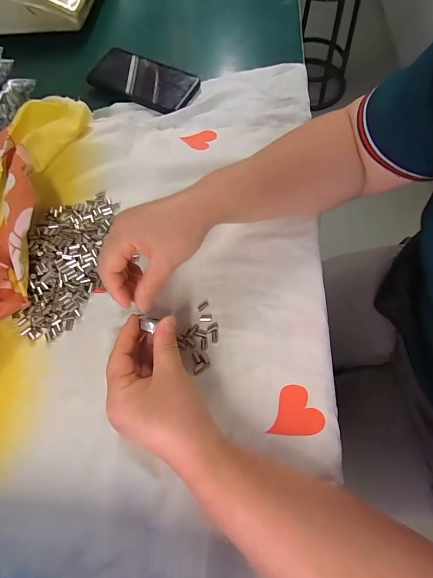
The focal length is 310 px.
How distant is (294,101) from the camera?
1.414 ft

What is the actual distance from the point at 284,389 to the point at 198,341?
92 millimetres

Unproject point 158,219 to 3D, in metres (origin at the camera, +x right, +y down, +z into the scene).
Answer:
(-0.047, -0.057, 0.252)

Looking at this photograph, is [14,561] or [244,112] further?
[244,112]

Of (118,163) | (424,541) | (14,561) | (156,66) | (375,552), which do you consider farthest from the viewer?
(156,66)

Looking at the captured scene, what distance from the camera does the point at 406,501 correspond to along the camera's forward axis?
1.157 ft

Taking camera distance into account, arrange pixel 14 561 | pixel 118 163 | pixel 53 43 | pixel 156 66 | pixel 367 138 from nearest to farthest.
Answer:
pixel 14 561, pixel 367 138, pixel 118 163, pixel 156 66, pixel 53 43

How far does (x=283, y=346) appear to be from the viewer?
29.6 centimetres

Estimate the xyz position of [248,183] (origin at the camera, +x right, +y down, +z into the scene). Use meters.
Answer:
(0.030, -0.097, 0.283)

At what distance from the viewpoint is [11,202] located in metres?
0.323

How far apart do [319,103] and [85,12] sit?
4.244 feet

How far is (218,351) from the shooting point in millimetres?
300

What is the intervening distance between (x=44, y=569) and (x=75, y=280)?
0.807ft

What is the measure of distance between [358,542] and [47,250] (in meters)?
0.378

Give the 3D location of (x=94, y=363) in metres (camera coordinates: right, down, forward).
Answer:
(-0.120, 0.073, 0.303)

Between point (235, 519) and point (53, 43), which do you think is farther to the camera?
point (53, 43)

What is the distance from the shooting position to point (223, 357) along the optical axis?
0.974ft

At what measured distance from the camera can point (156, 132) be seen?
419 mm

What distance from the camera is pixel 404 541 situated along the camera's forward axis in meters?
0.202

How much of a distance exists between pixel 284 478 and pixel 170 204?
0.749ft

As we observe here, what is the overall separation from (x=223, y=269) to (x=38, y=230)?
0.226 m

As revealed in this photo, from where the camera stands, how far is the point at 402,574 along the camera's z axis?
0.179 meters

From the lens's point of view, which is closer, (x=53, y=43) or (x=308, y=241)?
(x=308, y=241)
